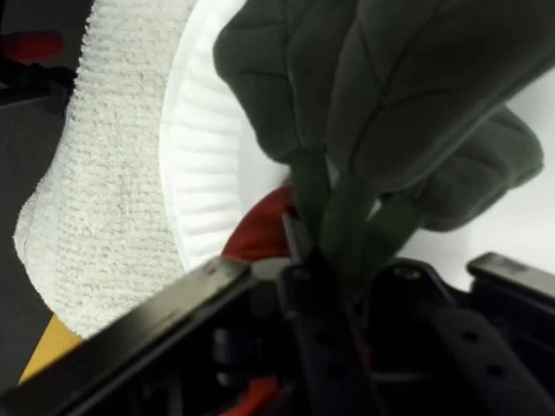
Operator: Quick check: how far is point (249, 192) from the white plate at (198, 145) in millimeters? Roughly is fine. Digits only.
Robot: 27
Operator: Find the distance between point (182, 284) and point (453, 249). Give it in millimeters. Roughly is fine. Digits only.
Robot: 131
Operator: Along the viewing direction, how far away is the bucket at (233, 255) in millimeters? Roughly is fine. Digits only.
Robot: no bucket in view
